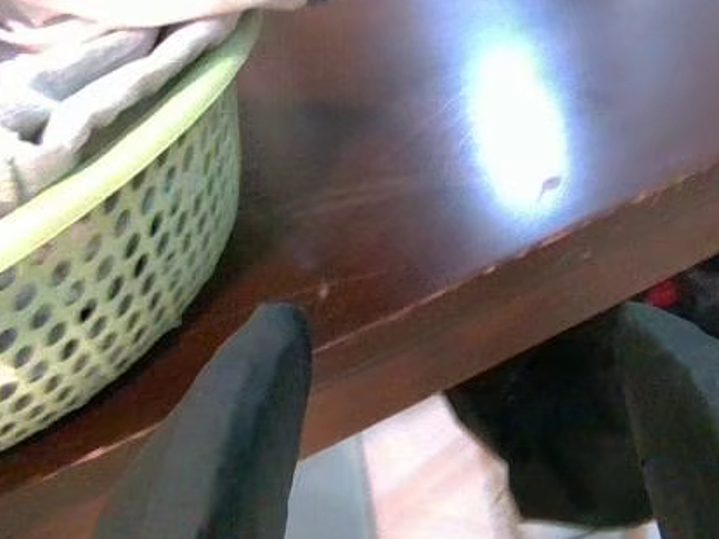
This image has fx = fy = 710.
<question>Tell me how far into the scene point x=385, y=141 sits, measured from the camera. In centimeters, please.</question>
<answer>33.7 cm</answer>
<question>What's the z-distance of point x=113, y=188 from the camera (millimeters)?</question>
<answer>174 mm</answer>
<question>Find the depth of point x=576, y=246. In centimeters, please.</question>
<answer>26.3 cm</answer>
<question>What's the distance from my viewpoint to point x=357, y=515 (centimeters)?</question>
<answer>100.3 cm</answer>
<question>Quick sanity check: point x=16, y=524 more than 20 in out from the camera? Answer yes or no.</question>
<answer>no</answer>
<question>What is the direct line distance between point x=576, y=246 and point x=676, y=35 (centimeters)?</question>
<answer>15.2 cm</answer>
